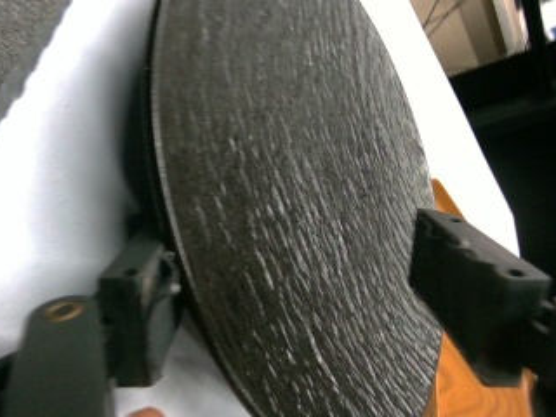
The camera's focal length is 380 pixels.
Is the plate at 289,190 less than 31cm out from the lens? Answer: Yes.
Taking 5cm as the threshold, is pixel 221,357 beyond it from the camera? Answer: Yes.
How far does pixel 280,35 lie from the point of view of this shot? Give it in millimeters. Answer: 157mm.
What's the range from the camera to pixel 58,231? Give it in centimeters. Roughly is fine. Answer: 9cm.
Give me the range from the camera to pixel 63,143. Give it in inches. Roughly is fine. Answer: 4in.
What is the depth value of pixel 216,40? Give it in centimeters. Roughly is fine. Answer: 12cm.
